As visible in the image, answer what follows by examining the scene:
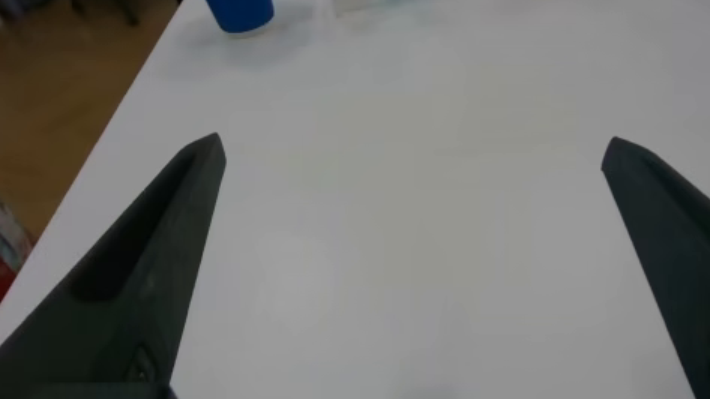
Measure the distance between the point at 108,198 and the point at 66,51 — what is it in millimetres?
2371

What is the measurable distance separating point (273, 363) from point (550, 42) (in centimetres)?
33.3

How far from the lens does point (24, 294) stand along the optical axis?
306 millimetres

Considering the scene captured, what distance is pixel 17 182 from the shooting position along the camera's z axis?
1637 mm

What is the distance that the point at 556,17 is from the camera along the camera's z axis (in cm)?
42.2

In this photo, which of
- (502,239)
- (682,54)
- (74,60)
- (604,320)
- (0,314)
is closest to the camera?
(604,320)

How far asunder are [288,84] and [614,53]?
0.882ft

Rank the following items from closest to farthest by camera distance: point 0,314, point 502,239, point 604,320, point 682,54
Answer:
point 604,320
point 502,239
point 0,314
point 682,54

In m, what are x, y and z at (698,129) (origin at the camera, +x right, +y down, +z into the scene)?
(0.224, -0.045, 0.301)

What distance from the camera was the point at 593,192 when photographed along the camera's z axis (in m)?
0.283

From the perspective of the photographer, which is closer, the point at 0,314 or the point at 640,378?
the point at 640,378

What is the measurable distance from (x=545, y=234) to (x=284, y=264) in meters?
0.150

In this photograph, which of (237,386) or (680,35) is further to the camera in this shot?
(680,35)

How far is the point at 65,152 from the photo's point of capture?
5.600ft

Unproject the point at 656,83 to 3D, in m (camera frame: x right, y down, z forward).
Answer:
(0.221, -0.085, 0.339)

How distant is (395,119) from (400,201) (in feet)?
0.273

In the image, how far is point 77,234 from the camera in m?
0.335

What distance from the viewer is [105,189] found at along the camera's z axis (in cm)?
36.2

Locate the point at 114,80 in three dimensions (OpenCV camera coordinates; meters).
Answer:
(-0.988, -0.494, 2.007)

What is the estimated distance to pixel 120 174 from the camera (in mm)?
370

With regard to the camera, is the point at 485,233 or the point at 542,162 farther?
the point at 542,162

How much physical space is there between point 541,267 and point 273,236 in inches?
6.17

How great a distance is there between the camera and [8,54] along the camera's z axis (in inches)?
93.33
